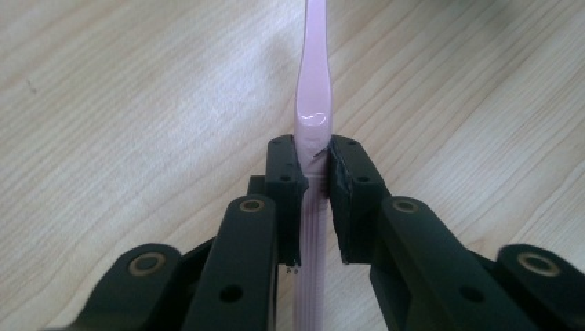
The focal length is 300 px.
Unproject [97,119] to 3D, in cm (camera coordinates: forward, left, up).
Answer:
(14.1, 9.2, 2.2)

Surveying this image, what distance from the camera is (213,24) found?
0.148m

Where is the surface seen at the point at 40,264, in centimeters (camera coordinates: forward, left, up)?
(13.8, 11.7, -4.6)

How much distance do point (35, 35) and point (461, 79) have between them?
0.708ft

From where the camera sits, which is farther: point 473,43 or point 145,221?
point 473,43

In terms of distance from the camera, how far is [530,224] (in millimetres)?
170

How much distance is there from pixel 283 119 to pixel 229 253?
0.101 m

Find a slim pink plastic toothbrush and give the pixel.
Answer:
[313,88]

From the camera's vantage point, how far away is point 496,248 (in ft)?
0.550

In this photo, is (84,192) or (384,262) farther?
(84,192)

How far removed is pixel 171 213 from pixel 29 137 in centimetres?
7.3

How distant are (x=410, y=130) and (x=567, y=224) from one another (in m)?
0.111

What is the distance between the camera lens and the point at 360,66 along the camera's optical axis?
15.8 centimetres

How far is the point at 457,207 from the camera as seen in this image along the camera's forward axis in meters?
0.165

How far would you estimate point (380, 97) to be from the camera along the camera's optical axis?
15.9 cm

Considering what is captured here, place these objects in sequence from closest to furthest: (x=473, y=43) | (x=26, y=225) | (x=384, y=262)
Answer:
(x=384, y=262)
(x=26, y=225)
(x=473, y=43)

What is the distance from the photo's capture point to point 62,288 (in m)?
0.139

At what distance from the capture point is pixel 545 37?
17.1cm
